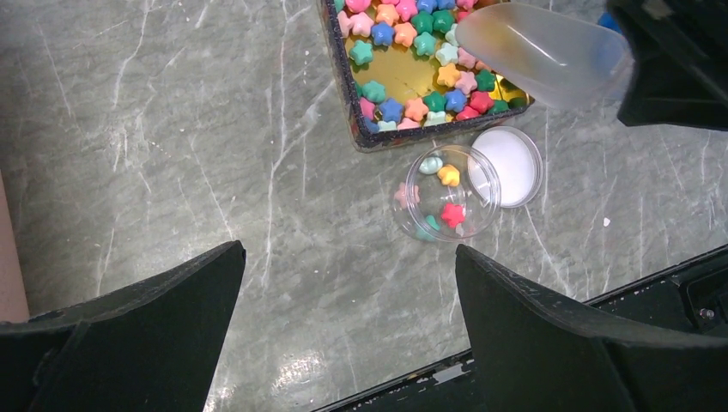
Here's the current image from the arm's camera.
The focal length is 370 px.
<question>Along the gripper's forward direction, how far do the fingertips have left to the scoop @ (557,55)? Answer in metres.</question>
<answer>Approximately 0.157 m.</answer>
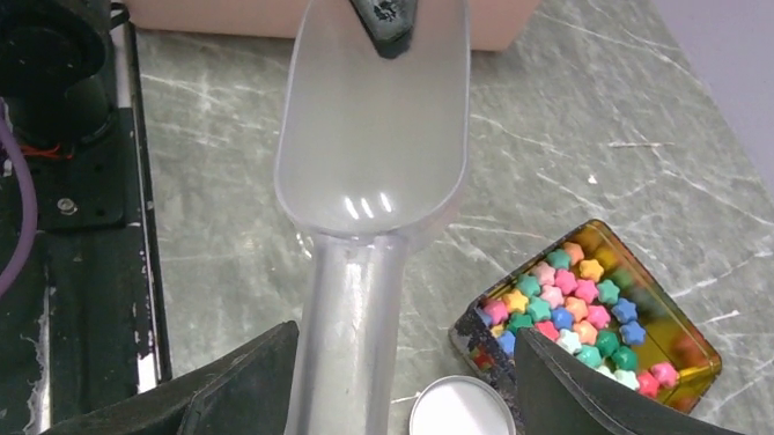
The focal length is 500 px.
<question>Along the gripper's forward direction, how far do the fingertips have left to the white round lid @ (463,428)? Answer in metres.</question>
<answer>Approximately 0.078 m.</answer>
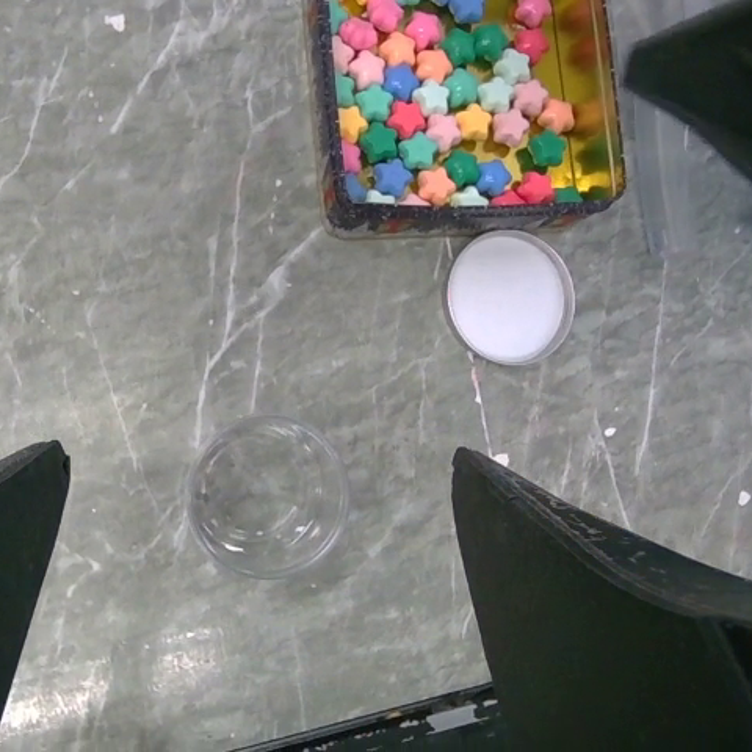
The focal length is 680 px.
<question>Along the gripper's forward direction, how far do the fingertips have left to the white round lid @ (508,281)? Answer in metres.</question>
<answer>Approximately 0.239 m.</answer>
